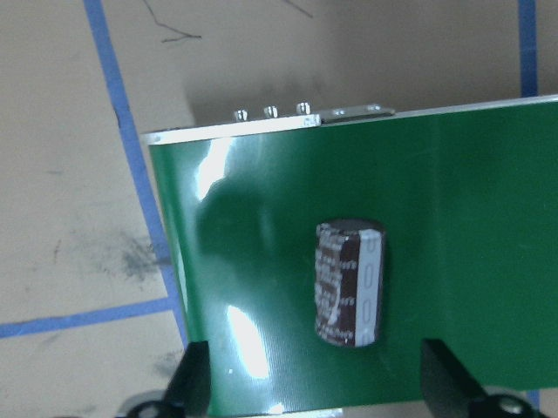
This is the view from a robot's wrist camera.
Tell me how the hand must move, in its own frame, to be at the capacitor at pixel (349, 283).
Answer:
19 mm right, 21 mm up and 26 mm forward
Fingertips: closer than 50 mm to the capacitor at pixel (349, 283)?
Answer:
yep
